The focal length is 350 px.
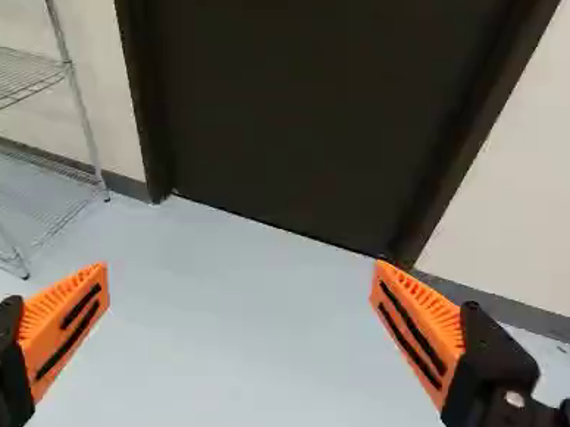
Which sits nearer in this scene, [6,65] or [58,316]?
[58,316]

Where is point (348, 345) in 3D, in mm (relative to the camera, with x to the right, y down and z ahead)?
(177, 383, 1084)

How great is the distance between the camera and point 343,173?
1162 mm

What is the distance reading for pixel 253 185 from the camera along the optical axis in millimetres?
1281

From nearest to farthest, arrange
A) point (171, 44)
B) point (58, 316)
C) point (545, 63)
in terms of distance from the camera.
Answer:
point (58, 316)
point (545, 63)
point (171, 44)

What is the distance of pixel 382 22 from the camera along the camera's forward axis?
0.86 meters

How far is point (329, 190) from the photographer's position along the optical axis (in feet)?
3.99

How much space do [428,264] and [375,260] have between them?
190 mm

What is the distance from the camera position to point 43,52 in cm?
100.4

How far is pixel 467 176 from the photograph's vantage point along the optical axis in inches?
38.56

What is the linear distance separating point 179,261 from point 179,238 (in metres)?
0.10

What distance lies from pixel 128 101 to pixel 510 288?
134.2 centimetres

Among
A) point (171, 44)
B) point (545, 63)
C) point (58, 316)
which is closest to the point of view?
point (58, 316)

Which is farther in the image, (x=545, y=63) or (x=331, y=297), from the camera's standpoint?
(x=331, y=297)

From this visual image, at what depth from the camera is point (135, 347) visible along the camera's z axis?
3.191 ft

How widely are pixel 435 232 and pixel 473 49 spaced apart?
1.667 ft

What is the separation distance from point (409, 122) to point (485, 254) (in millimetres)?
450

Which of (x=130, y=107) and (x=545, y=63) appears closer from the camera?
(x=545, y=63)

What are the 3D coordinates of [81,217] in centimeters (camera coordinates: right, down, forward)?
(-80.2, 1.9, 127.2)

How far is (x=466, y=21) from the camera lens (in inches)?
32.41

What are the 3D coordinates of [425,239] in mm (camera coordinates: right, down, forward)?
(415, 77, 1146)

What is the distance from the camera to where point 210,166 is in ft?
4.20

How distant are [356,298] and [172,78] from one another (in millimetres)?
943
